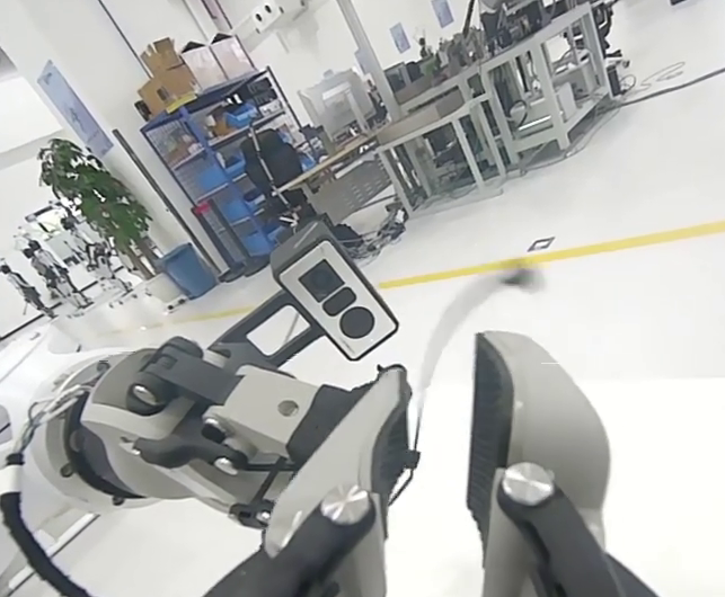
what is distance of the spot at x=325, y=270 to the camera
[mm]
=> approx. 255 mm
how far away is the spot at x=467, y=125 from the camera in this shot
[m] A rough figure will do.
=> approx. 3.98 m
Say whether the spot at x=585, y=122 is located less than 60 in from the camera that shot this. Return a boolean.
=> false
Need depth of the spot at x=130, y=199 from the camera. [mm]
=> approx. 5351 mm
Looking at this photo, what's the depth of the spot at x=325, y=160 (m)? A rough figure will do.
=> approx. 4.02 m
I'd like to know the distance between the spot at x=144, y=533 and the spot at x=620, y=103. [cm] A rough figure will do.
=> approx. 435 cm
